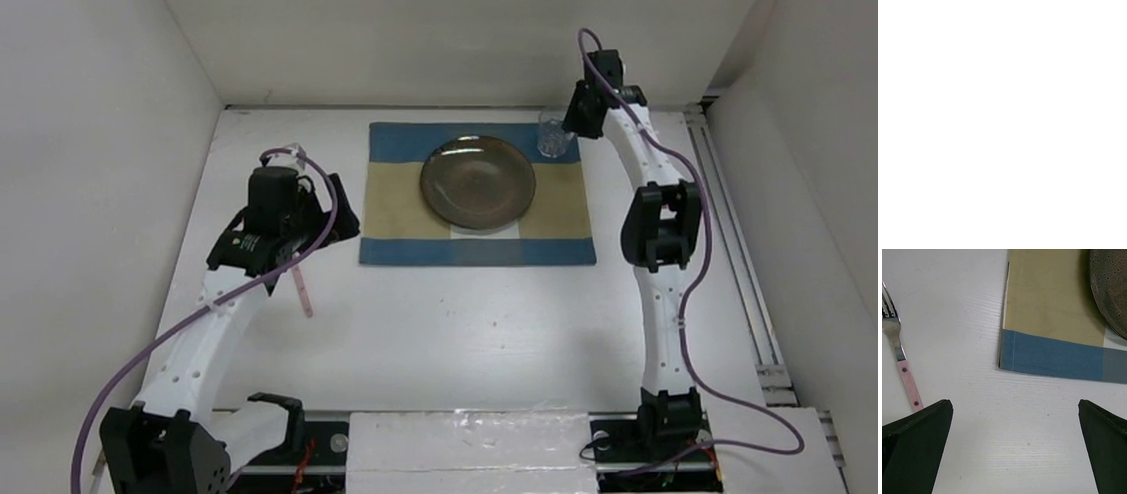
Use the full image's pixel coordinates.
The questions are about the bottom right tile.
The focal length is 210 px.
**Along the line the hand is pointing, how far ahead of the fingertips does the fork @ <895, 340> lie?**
12.8 cm

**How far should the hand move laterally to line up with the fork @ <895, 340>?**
15.8 cm to the left

